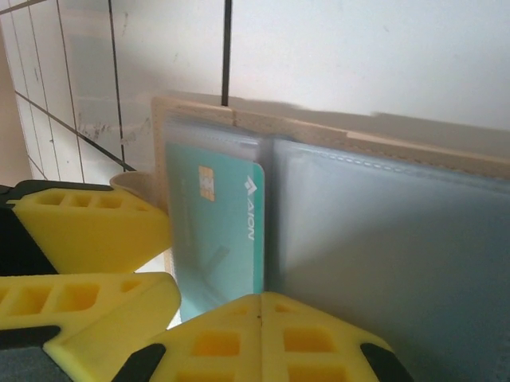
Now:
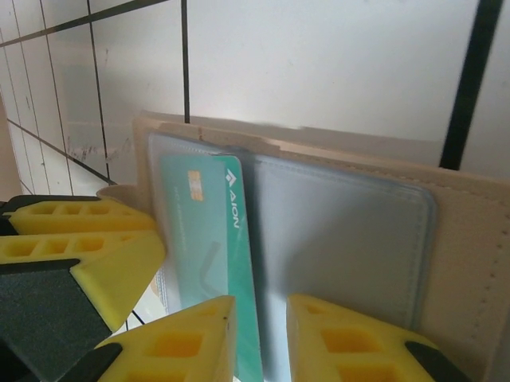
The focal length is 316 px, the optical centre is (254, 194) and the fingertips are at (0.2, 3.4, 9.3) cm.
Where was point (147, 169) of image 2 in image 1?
[163, 156]
